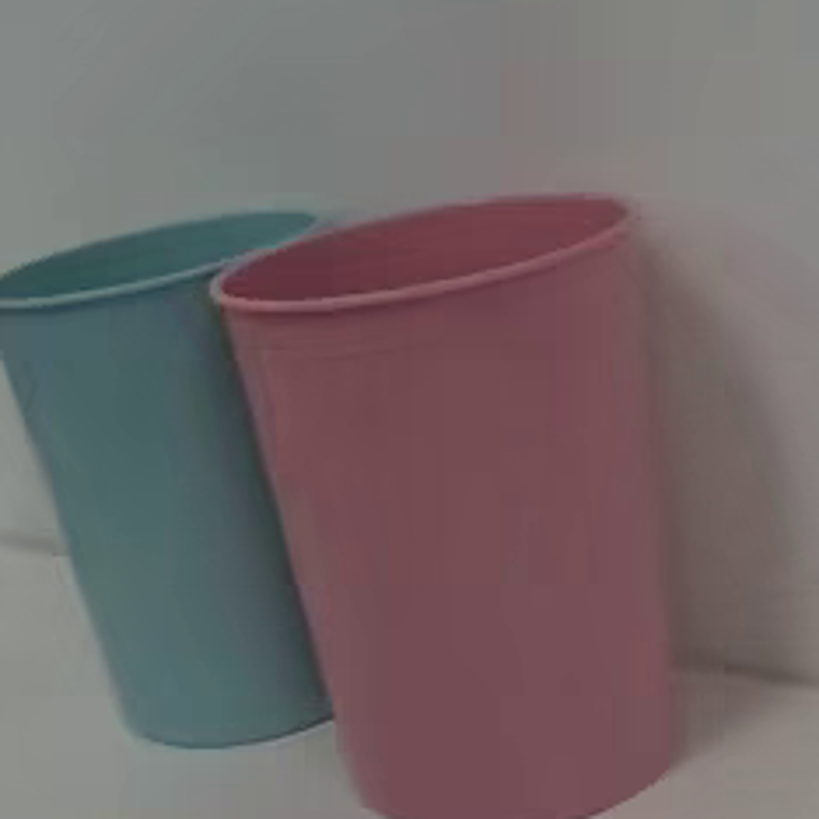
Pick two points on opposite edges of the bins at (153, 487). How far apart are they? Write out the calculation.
Physical size: about 25.6 cm
Opposite edges: (150, 234), (157, 745)
Apparent size = sqrt((157 - 150)^2 + (745 - 234)^2) = 511 px
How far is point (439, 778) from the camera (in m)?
0.54
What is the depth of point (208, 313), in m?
0.56
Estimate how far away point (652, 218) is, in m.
0.56
